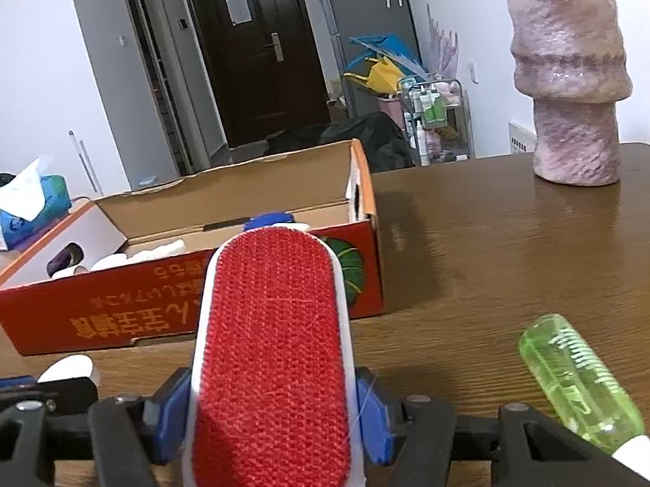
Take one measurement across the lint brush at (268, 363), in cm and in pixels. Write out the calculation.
Real span ≈ 4.7 cm
Endpoints: (193, 361), (354, 366)
Apparent span = √((354 − 193)² + (366 − 361)²) = 161 px
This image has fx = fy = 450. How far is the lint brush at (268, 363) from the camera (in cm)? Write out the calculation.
Distance = focal length × real span / apparent span = 450 × 4.7 / 161 = 13.1 cm
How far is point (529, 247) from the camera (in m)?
0.320
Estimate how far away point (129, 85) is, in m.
2.918
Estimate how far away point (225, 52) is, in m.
4.297
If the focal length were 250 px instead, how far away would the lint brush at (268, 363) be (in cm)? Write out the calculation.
Distance = focal length × real span / apparent span = 250 × 4.7 / 161 = 7.3 cm
